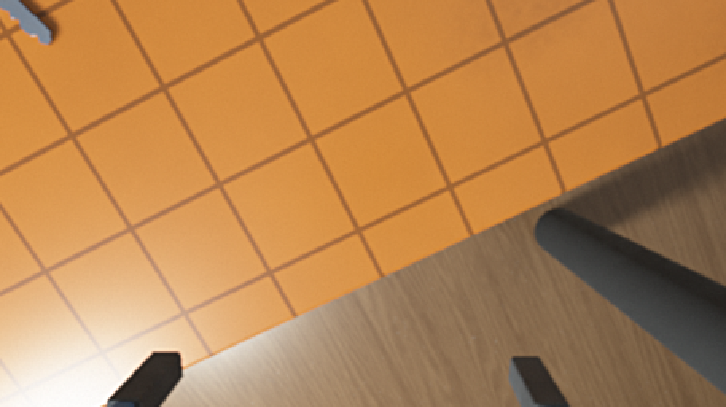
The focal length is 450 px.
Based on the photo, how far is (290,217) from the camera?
0.237 metres

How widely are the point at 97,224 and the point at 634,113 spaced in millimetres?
279

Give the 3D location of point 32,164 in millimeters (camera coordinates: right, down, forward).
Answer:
(-164, -19, 237)

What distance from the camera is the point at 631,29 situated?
21.5 cm

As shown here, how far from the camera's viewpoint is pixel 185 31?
0.223m

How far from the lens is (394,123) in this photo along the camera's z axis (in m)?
0.227

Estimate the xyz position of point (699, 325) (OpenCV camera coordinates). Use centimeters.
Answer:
(32.1, 11.6, 40.9)

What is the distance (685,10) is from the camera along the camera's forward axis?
212mm

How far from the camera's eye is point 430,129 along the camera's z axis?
0.227 meters

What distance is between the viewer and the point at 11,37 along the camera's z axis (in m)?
0.226

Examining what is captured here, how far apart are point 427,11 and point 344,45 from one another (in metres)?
0.042

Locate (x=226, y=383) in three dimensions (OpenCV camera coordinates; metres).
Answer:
(-0.279, 0.374, 0.940)

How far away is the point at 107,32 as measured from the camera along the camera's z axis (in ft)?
0.735

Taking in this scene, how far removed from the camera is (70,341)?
10.02 inches
